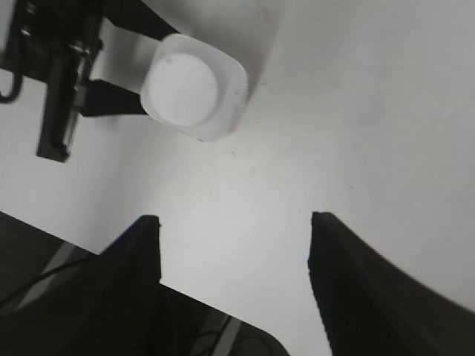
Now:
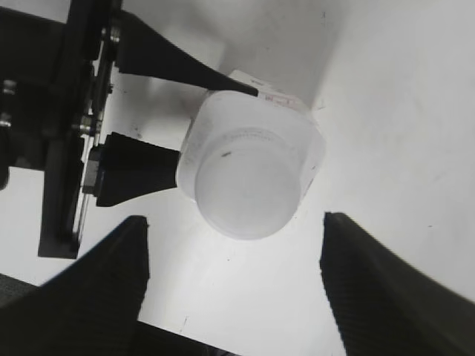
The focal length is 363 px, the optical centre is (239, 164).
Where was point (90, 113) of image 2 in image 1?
[82, 40]
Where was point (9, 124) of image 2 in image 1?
[28, 34]
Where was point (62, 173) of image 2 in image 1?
[60, 85]
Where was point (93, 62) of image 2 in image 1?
[90, 15]
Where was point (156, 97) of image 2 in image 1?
[140, 66]
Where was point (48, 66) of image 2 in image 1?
[58, 1]
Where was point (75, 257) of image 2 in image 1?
[63, 162]
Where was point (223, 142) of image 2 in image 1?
[171, 52]
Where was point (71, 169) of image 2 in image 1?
[67, 88]
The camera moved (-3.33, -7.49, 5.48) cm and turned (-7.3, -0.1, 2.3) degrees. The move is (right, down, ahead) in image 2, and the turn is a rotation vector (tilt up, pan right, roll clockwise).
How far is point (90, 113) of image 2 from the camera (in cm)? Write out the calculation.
In image 1: (82, 40)
Lens distortion: small
Without the rotation = (82, 40) rotated by (7.3, 0.1, -2.3) degrees = (68, -7)
Shift in y = -7 - 113 = -120 px
Pixels from centre = -7 - 164 = -171 px
Depth = (focal length * move down - pixels from centre * move ahead) / shift = (363 * (-7.49) - (-171) * 5.48) / (-120) = (-2718.87 - (-937.08)) / (-120) = -1781.79 / (-120) = 14.8 cm
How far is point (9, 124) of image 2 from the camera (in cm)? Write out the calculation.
In image 1: (28, 34)
Lens distortion: small
Without the rotation = (28, 34) rotated by (7.3, 0.1, -2.3) degrees = (11, -12)
Shift in y = -12 - 124 = -136 px
Pixels from centre = -12 - 164 = -176 px
Depth = (focal length * move down - pixels from centre * move ahead) / shift = (363 * (-7.49) - (-176) * 5.48) / (-136) = (-2718.87 - (-964.48)) / (-136) = -1754.39 / (-136) = 12.9 cm
